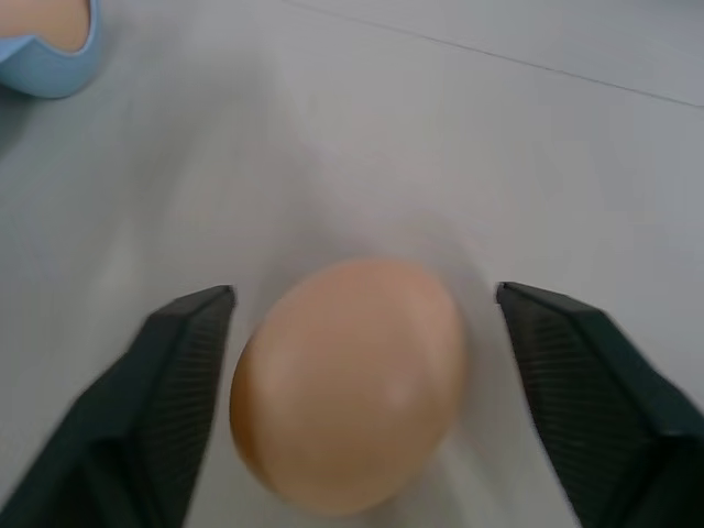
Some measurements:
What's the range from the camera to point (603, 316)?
7.2 centimetres.

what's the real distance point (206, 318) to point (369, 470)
3.9 centimetres.

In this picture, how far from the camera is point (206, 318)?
7.9 centimetres.

